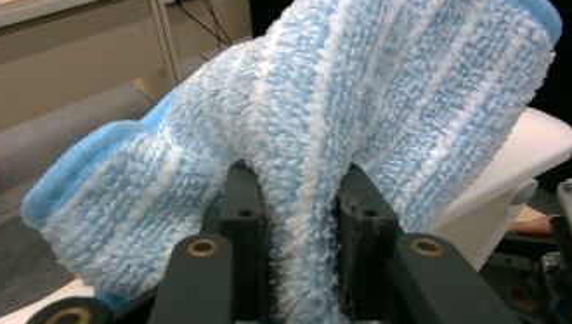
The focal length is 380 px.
Question: Could you check which is nearer to the camera, the point at <214, 269> or the point at <175, 212>? Reply in plain English.
Answer: The closer one is the point at <214, 269>.

Question: Need depth of the cloth seen at <345, 118> from the camera. Reply in plain English.
Answer: Depth: 3.6 inches.

Question: how about the point at <408, 80>, is it farther than 10 inches from the camera
Answer yes or no.
Answer: No.

Question: If you stretched a string from the cloth seen at <345, 118> straight to the point at <344, 187>, how long would it be? Reply in plain English.
Answer: Best guess: 0.6 inches.

Question: The point at <99, 28> or the point at <344, 187>, farther from camera? Reply in plain English.
Answer: That's the point at <99, 28>.

Question: distance between the point at <408, 80> and the point at <99, 28>? Reply in plain English.
Answer: About 59.3 inches, straight-line.

Question: Tell me the distance from the camera to the point at <191, 212>. Reply in plain English.
Answer: The point at <191, 212> sits about 3.8 inches away.

